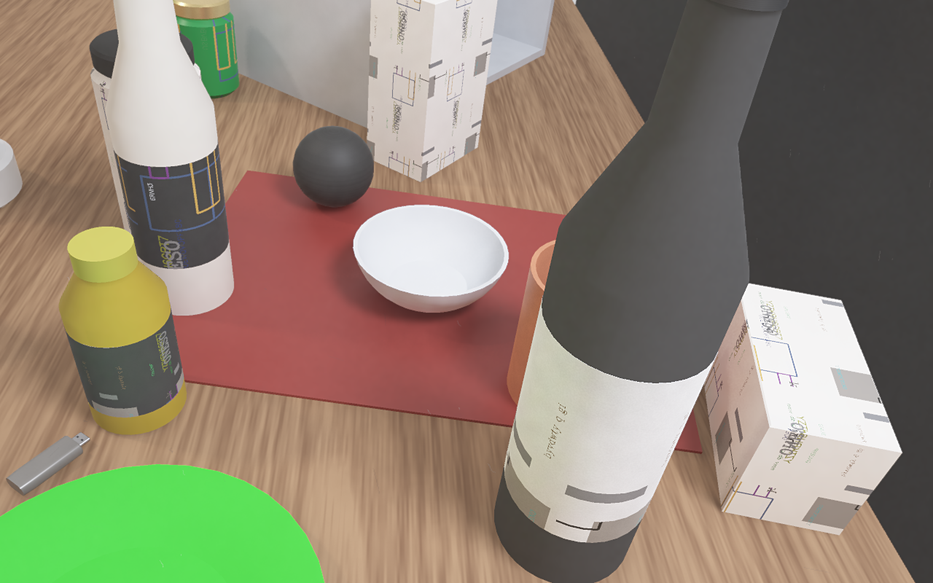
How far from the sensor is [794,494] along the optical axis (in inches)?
15.76

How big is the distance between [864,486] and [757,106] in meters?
0.766

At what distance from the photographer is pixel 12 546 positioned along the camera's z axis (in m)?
0.342

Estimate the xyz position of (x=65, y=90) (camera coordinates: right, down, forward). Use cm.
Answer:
(-40.6, -20.4, 73.3)

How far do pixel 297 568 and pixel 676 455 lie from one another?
23.6 cm

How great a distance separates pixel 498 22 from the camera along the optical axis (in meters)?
0.966

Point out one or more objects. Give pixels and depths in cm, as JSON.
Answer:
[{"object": "jar", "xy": [211, 42], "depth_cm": 71.3}, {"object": "bottle", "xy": [122, 334], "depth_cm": 36.8}]

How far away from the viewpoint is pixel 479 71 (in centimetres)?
67.1

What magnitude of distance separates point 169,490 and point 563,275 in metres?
0.239

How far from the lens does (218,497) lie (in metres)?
0.373

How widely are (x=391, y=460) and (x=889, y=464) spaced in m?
0.267

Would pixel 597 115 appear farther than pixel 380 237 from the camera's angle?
Yes

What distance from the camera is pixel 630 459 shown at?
0.309 meters

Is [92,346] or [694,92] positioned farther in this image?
[92,346]

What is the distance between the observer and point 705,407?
48.4cm

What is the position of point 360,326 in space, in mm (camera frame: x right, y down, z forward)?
(-74, 24, 505)

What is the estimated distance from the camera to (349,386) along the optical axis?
0.460 m
